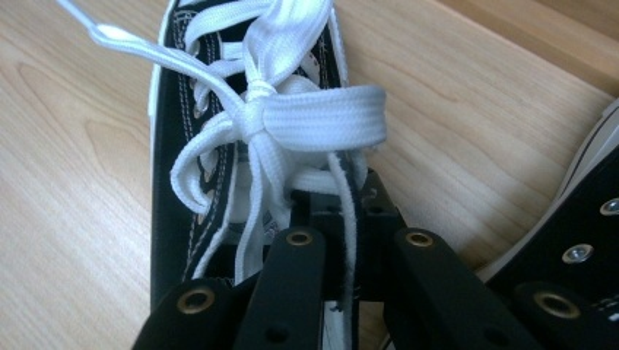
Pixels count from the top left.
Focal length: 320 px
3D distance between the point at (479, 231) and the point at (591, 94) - 98 millimetres
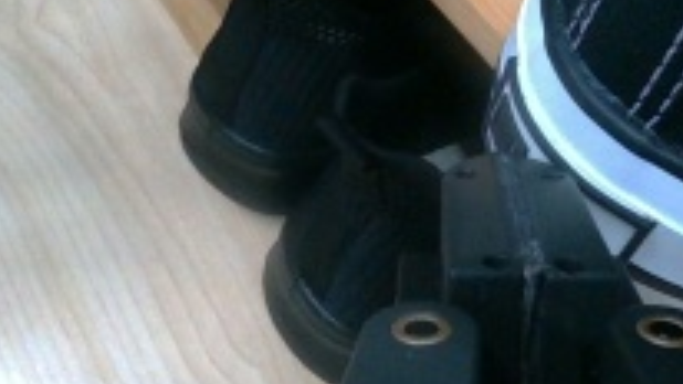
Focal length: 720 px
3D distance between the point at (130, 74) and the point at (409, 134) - 181 millimetres
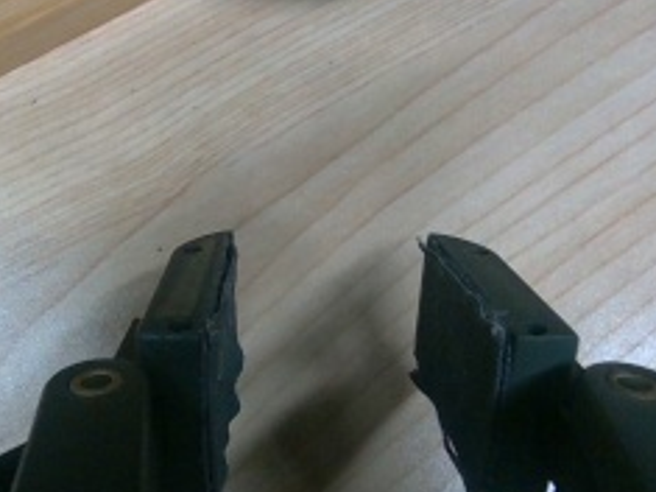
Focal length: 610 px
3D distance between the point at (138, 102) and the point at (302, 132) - 37 millimetres
